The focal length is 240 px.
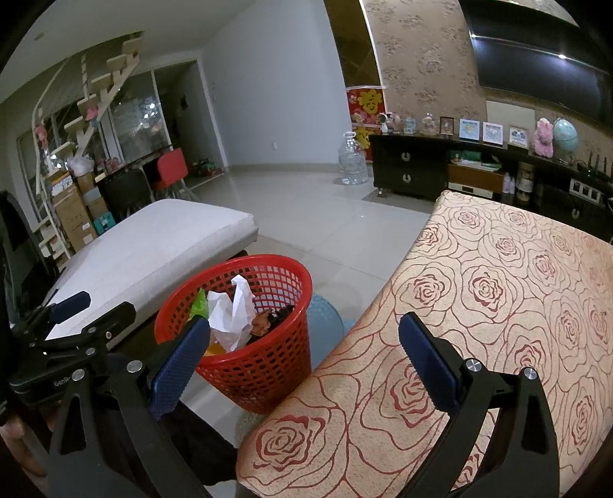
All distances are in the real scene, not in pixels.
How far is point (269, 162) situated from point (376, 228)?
2.098m

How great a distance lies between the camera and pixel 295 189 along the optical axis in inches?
80.24

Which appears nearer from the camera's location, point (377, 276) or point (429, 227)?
point (429, 227)

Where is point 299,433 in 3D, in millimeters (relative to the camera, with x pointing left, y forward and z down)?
(5, 182, 177)

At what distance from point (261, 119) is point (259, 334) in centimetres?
286.0

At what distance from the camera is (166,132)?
2.737 m

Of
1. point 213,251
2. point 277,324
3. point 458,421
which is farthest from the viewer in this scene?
point 213,251

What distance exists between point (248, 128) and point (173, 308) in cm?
306.5

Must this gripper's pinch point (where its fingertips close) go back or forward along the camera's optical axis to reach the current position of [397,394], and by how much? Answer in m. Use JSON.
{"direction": "forward", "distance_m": 0.067}

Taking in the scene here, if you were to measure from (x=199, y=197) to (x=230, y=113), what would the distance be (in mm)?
1311

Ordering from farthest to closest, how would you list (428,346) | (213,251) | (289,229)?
(289,229)
(213,251)
(428,346)

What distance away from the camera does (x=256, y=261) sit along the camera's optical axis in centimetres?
36.1

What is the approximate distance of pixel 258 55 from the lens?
1.953 meters

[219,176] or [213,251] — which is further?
[219,176]

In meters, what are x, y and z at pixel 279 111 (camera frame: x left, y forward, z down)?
(0.280, 2.273, -1.558)

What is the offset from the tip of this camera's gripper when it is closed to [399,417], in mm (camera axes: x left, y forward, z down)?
(-91, 46, 125)

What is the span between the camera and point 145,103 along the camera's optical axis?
2321 millimetres

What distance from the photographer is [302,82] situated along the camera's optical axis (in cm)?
187.1

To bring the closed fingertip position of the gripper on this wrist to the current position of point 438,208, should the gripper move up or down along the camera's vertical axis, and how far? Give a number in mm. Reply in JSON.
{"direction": "up", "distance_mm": 139}

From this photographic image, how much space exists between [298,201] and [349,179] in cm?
48.6

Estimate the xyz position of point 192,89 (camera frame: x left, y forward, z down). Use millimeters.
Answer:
(1916, 2988, -2780)

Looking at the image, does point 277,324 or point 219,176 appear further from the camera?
point 219,176

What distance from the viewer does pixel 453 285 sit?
297 millimetres

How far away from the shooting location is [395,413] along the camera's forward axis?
180 mm

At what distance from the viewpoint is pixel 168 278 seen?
47.5 cm

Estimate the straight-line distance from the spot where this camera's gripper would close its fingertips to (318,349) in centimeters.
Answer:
30.7

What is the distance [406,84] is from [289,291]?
5.863 feet
